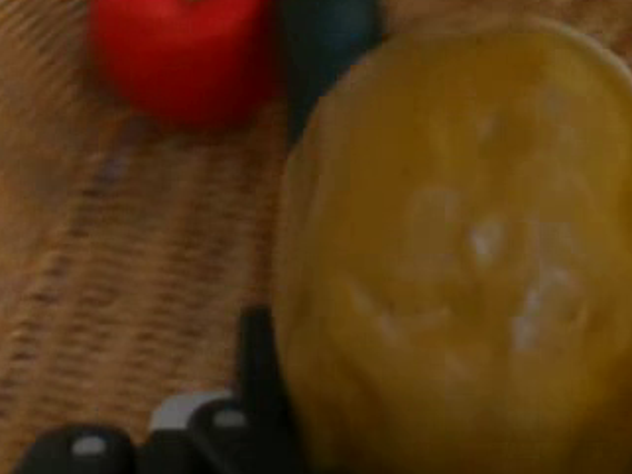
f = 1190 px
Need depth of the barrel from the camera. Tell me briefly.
I can't find the barrel in this picture.
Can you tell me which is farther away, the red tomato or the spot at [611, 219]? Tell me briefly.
It's the red tomato.
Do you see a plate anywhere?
no
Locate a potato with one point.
[481, 278]
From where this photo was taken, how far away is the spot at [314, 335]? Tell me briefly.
Looks like 146 millimetres.
